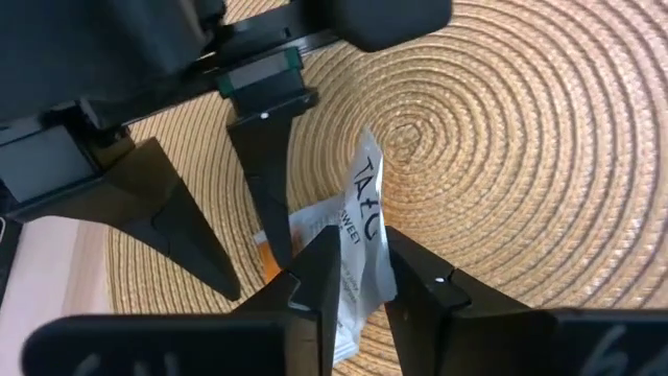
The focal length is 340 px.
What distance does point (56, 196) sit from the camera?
10.7 cm

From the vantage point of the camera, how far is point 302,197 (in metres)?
0.16

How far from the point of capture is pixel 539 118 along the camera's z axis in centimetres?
12.5

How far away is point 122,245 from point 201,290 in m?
0.07

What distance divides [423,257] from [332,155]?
0.272 ft

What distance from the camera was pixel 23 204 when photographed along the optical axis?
0.10 m

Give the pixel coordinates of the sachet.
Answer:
(367,204)

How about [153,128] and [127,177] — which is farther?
[153,128]

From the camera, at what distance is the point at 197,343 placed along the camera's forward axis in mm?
35

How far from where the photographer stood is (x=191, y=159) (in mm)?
194

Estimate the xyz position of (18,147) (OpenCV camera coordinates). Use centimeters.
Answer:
(-9.4, -1.2, 10.1)

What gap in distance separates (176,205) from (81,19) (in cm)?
8.5

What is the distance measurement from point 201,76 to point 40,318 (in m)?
0.21

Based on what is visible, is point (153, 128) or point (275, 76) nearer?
point (275, 76)

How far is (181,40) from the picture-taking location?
5.6cm

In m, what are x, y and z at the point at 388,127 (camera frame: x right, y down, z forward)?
(0.024, -0.026, 0.148)

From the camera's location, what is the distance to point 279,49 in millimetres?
117

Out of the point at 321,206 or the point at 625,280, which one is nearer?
the point at 625,280
